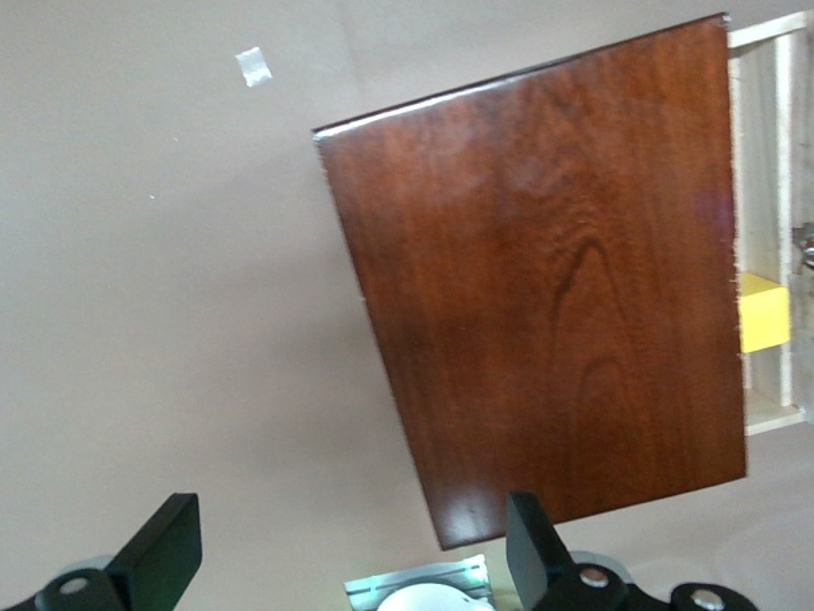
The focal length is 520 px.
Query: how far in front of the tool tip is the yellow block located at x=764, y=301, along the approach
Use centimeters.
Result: 25.4 centimeters
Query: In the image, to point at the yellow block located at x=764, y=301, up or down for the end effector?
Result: Up
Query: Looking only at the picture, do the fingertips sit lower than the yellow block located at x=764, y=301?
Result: Yes
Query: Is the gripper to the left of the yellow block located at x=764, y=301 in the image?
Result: Yes
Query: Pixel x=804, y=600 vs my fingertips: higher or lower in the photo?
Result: Lower
